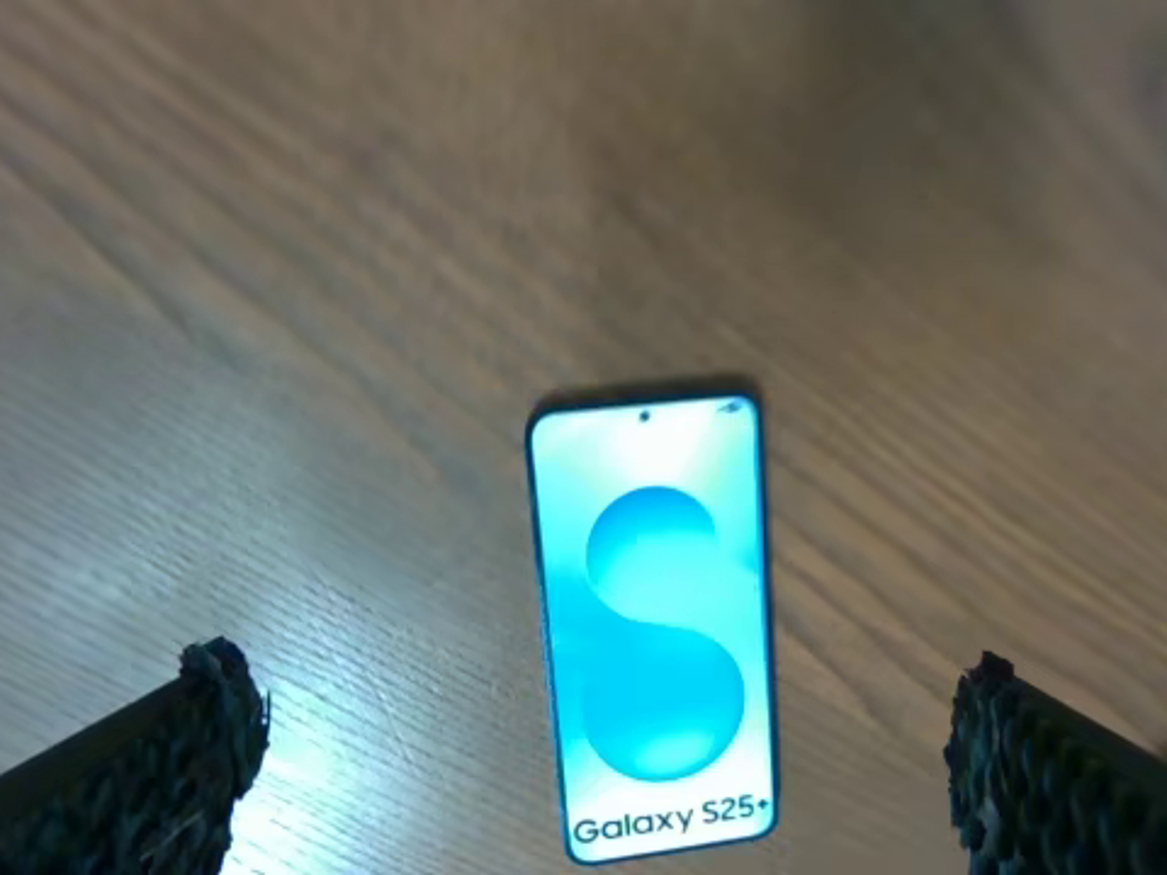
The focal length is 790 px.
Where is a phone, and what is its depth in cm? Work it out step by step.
Location: (643, 450)
Endpoints: (544, 630), (769, 611)
Span in pixels = sqrt((769 - 544)^2 + (630 - 611)^2) = 226 px
Physical span ≈ 7.5 cm
Depth = focal length * physical span / span in pixels = 790 * 7.5 / 226 = 26.2 cm
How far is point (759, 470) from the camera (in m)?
0.255
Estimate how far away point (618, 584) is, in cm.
25.4
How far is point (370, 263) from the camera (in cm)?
23.8
